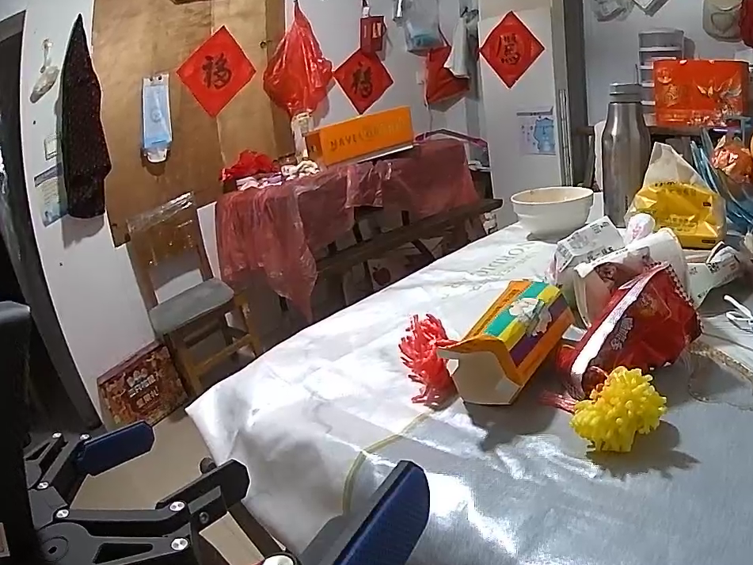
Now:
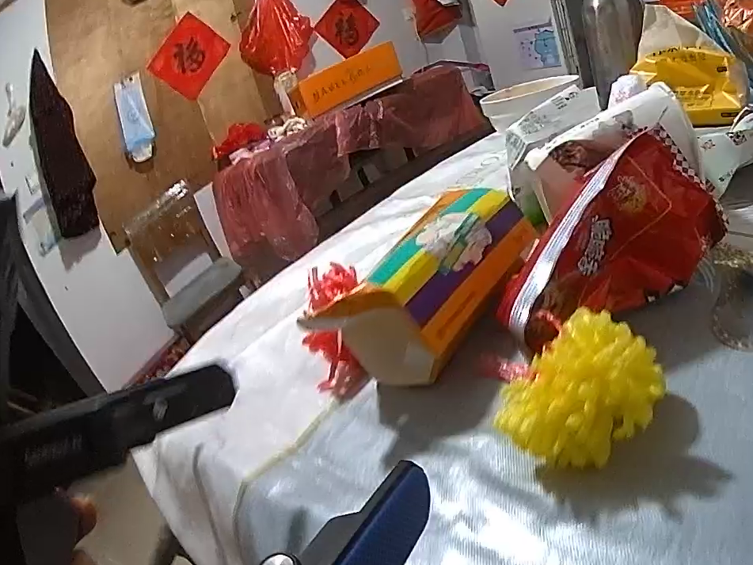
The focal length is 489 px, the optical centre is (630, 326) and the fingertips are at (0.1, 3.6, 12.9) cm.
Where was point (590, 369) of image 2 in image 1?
[631, 395]
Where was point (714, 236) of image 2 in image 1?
[693, 335]
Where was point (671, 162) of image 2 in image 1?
[673, 287]
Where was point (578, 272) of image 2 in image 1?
[611, 348]
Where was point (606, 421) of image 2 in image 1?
[634, 425]
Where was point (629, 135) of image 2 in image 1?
[648, 264]
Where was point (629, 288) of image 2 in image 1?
[640, 361]
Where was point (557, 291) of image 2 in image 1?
[600, 356]
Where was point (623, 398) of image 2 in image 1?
[646, 412]
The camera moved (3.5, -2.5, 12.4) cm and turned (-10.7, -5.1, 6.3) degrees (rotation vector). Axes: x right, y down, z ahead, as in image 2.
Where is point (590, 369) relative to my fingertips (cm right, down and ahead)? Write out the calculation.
Same point in image 1: (631, 395)
Lens distortion: small
With the camera's turn undone = (631, 395) rotated by (10.7, 5.1, -6.3) degrees = (677, 301)
Parallax in x = 677 - 590 = 87 px
Pixels from centre = 677 - 630 = 47 px
Depth = (focal length * move right - pixels from centre * move ahead) / parallax = (489 * 3.5 - 47 * 12.4) / 87 = (1711.5 - 582.8) / 87 = 1128.7 / 87 = 13.0 cm
Right of the camera = (x - centre x) * depth / focal length = (590 - 630) * 13.0 / 489 = -1.1 cm
Down from the camera = (y - centre y) * depth / focal length = (369 - 326) * 13.0 / 489 = 1.1 cm
From the fingertips = (right, down, depth) - fingertips = (-1.1, 1.1, 13.0) - (0.1, 3.6, 12.9) = (-1.2, -2.5, 0.1) cm
Between the fingers? no
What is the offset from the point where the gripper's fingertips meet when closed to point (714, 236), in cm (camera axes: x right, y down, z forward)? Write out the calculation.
Same point in image 1: (693, 335)
Lens distortion: too large to triangulate
Estimated depth ~ 20.2 cm
Right of the camera ~ 3.6 cm
Down from the camera ~ -3.8 cm
From the fingertips = (right, down, depth) - fingertips = (3.6, -3.8, 20.2) - (0.1, 3.6, 12.9) = (3.5, -7.4, 7.3) cm
Between the fingers? no
